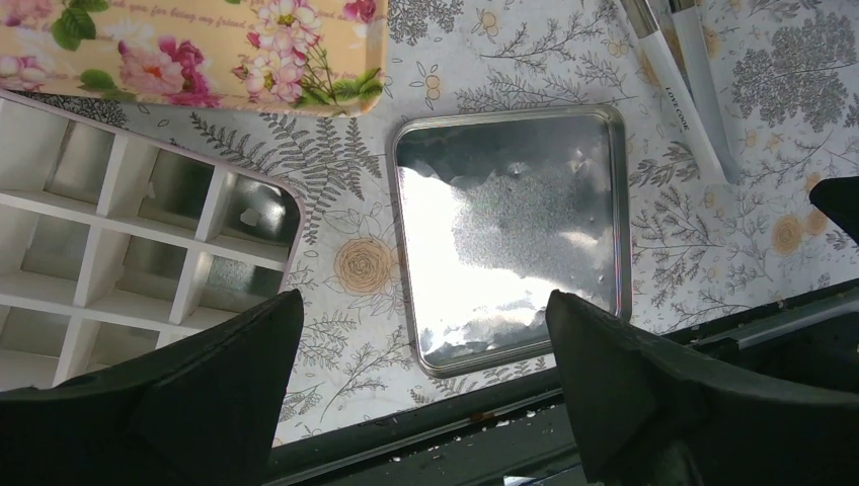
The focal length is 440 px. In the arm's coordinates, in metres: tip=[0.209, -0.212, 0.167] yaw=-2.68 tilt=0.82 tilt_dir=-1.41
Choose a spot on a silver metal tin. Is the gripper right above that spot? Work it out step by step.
Silver metal tin: pixel (511, 177)
Going straight down, the gripper lands at: (358, 251)
Error right in the image ≈ 0.114 m
Error up in the image ≈ 0.052 m
Image right, in the arm's axes = (cos(yaw), sin(yaw)) = (cos(-2.68), sin(-2.68)) = (-0.895, -0.445)
Image up, in the arm's axes = (-sin(yaw), cos(yaw)) = (0.445, -0.895)
Move = error right × image right + error up × image up = 0.114 × (-0.895, -0.445) + 0.052 × (0.445, -0.895) = (-0.079, -0.097) m
Target = tip + move = (0.209, -0.212) + (-0.079, -0.097) = (0.130, -0.309) m
Length of the move = √((-0.079)² + (-0.097)²) = 0.125 m
Lined up (within 0.02 m)? 0.125 ≥ 0.02, so no
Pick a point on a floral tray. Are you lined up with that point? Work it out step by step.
Floral tray: pixel (245, 55)
Going straight down, the gripper lands at: (358, 251)
Error right in the image ≈ -0.066 m
Error up in the image ≈ 0.122 m
Image right, in the arm's axes = (cos(yaw), sin(yaw)) = (cos(-2.68), sin(-2.68)) = (-0.895, -0.445)
Image up, in the arm's axes = (-sin(yaw), cos(yaw)) = (0.445, -0.895)
Move = error right × image right + error up × image up = -0.066 × (-0.895, -0.445) + 0.122 × (0.445, -0.895) = (0.113, -0.080) m
Target = tip + move = (0.209, -0.212) + (0.113, -0.080) = (0.322, -0.292) m
Length of the move = √(0.113² + (-0.080)²) = 0.138 m
Lined up (within 0.02 m)? 0.138 ≥ 0.02, so no
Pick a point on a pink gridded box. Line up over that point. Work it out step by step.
Pink gridded box: pixel (150, 235)
Going straight down, the gripper lands at: (358, 251)
Error right in the image ≈ -0.111 m
Error up in the image ≈ 0.017 m
Image right, in the arm's axes = (cos(yaw), sin(yaw)) = (cos(-2.68), sin(-2.68)) = (-0.895, -0.445)
Image up, in the arm's axes = (-sin(yaw), cos(yaw)) = (0.445, -0.895)
Move = error right × image right + error up × image up = -0.111 × (-0.895, -0.445) + 0.017 × (0.445, -0.895) = (0.107, 0.034) m
Target = tip + move = (0.209, -0.212) + (0.107, 0.034) = (0.316, -0.178) m
Length of the move = √(0.107² + 0.034²) = 0.112 m
Lined up to begin with (within 0.02 m)? 0.112 ≥ 0.02, so no
